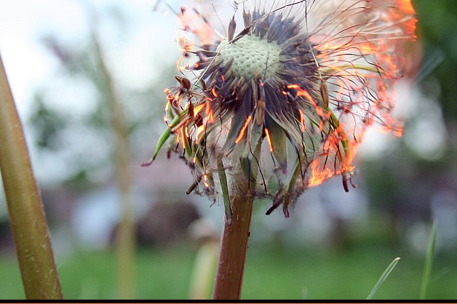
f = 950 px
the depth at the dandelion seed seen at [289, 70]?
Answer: Somewhere near 17 cm.
